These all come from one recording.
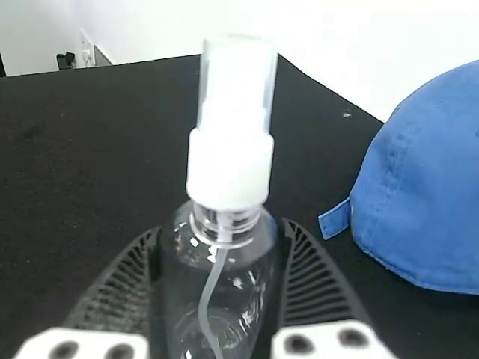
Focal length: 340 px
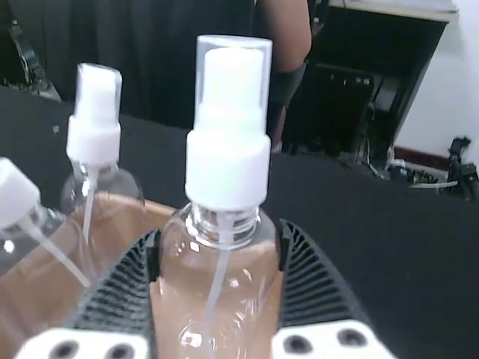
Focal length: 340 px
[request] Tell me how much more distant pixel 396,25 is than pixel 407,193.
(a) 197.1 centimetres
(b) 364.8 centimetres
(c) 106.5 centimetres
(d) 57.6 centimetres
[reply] c
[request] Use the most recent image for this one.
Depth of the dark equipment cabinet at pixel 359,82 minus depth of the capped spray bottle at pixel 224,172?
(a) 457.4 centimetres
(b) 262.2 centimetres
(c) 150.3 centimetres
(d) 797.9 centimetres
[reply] c
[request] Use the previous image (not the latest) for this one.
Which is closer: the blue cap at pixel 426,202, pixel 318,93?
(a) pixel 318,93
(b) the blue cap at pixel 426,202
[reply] b
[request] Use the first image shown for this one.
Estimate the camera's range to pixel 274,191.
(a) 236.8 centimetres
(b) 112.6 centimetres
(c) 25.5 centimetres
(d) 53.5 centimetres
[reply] c
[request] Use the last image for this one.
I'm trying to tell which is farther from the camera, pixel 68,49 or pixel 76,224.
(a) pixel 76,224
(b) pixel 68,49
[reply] b
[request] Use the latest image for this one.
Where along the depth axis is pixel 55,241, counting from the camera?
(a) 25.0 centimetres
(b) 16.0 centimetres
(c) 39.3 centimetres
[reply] b
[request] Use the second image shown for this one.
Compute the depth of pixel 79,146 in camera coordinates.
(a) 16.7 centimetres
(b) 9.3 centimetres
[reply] a
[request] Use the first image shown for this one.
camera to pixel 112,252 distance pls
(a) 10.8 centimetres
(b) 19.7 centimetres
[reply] b
